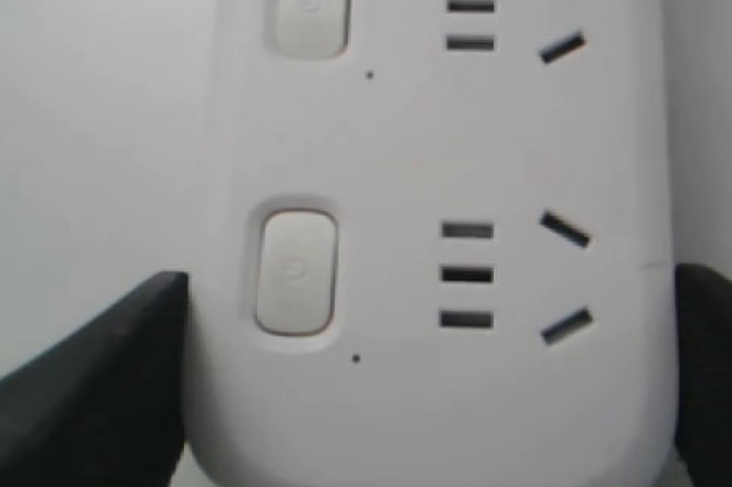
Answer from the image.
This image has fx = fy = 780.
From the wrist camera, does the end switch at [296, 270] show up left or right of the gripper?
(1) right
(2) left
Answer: (2) left
